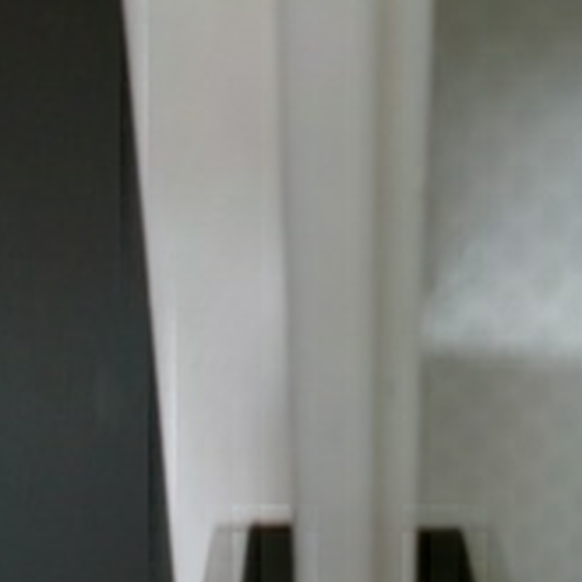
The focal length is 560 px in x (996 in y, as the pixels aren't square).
Quick check: how far is the spot at (111, 40) from the spot at (68, 485) (inches)? Just the number.
Answer:
2.5
What's the 3D distance the spot at (8, 354) to the spot at (125, 86) (inches)? Just the number.
Answer:
2.0
What depth does the camera see the spot at (114, 506) at (inches)? Just the number.
Answer:
5.3
Say which is more distant from the camera: the spot at (58, 400) or the spot at (111, 40).
Answer:
spot at (58, 400)
Now determine: the spot at (8, 354) or the spot at (125, 86), which is farther from the camera?
Answer:
spot at (8, 354)
The spot at (58, 400) from the spot at (107, 202), distance (inches)? Just the number.
Answer:
1.3
What's farther from the viewpoint: the spot at (107, 202) or the spot at (68, 485)?
Answer:
spot at (68, 485)
